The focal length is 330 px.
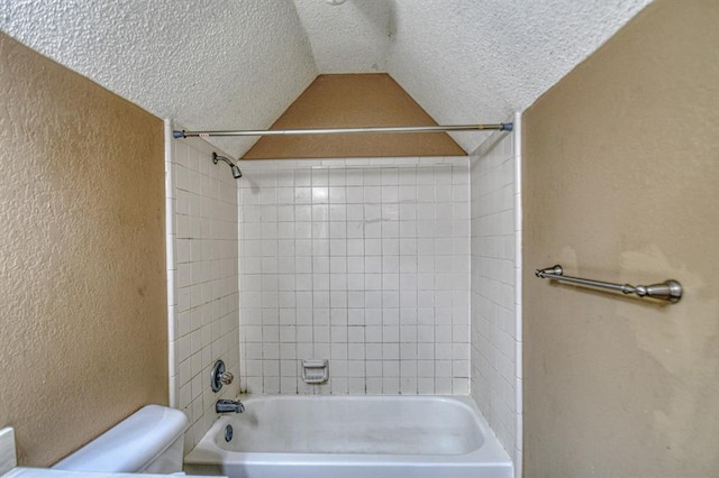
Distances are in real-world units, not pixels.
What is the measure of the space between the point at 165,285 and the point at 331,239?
996mm

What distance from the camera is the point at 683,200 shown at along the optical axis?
0.61 metres

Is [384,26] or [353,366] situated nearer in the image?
[384,26]

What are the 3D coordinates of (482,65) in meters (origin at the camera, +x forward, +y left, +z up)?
(1.22, -0.45, 0.64)

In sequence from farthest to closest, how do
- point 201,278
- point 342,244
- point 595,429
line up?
point 342,244
point 201,278
point 595,429

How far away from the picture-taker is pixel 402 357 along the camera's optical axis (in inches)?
83.0

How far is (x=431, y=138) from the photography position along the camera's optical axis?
206 cm

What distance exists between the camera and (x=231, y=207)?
2045 millimetres

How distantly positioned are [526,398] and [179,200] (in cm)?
165

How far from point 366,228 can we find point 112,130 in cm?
136

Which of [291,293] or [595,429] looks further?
[291,293]

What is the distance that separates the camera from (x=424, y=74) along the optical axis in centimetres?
163

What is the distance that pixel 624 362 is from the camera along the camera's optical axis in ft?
2.53

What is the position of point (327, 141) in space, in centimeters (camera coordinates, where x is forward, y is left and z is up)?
(208, 20, 61)

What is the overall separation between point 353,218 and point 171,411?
1.34 m

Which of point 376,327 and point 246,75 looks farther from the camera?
point 376,327

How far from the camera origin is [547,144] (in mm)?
1131

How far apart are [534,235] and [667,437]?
712mm

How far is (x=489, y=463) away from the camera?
1.44 meters

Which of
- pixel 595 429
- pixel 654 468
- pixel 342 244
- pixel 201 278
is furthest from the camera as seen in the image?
pixel 342 244

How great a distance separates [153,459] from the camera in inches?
38.2

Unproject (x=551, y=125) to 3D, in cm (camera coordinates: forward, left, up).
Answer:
(110, -64, 38)

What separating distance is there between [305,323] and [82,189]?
144cm
